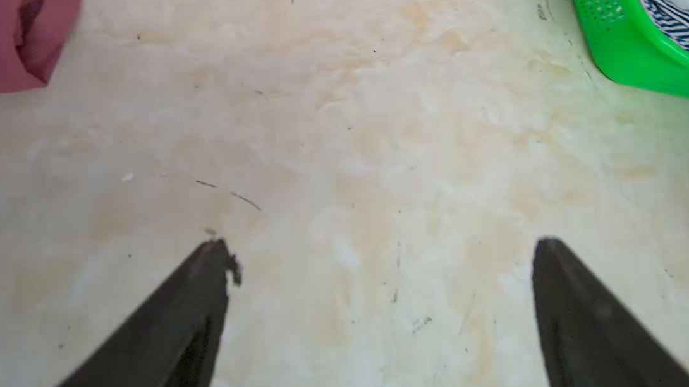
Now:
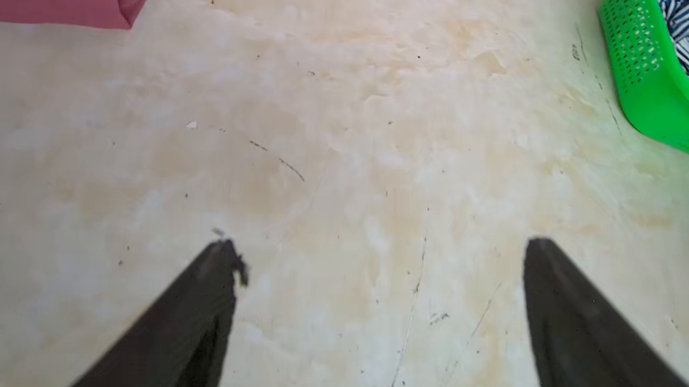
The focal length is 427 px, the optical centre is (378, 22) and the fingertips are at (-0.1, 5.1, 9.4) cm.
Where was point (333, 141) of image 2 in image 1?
[289, 161]
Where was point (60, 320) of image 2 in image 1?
out of view
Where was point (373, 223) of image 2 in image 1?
[341, 239]
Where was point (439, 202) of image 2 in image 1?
[410, 202]
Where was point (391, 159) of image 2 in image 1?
[355, 166]
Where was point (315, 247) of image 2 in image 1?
[280, 279]
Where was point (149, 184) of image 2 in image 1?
[86, 252]
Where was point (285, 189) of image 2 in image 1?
[241, 225]
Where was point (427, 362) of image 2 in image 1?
[413, 373]
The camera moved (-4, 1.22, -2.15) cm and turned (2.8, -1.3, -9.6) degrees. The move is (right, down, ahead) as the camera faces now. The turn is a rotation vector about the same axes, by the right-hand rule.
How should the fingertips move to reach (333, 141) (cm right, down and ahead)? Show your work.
Same point in image 1: (289, 161)
Lens distortion: small
Without the rotation = (289, 161) rotated by (-2.8, 1.3, 9.6) degrees = (274, 167)
Shift in x = 274 - 333 = -59 px
Pixels from centre = 274 - 378 = -104 px
Depth = (focal length * move right - pixels from centre * move ahead) / shift = (427 * (-4) - (-104) * (-2.15)) / (-59) = (-1708 - 223.6) / (-59) = -1931.6 / (-59) = 32.7 cm
Right of the camera ≈ -3.5 cm
Down from the camera ≈ 8.6 cm
From the fingertips = (right, down, depth) - fingertips = (-3.5, 8.6, 32.7) - (-0.1, 5.1, 9.4) = (-3.4, 3.5, 23.3) cm
If I closed now, would that point be between the fingertips? no
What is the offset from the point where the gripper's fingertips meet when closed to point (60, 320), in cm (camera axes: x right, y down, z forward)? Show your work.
Same point in image 1: out of view, so can't triangulate
Depth ≈ 21.8 cm
Right of the camera ≈ -16.3 cm
Down from the camera ≈ 14.3 cm
From the fingertips = (right, down, depth) - fingertips = (-16.3, 14.3, 21.8) - (-0.1, 5.1, 9.4) = (-16.2, 9.2, 12.4) cm
If I closed now, would that point be between the fingertips? no
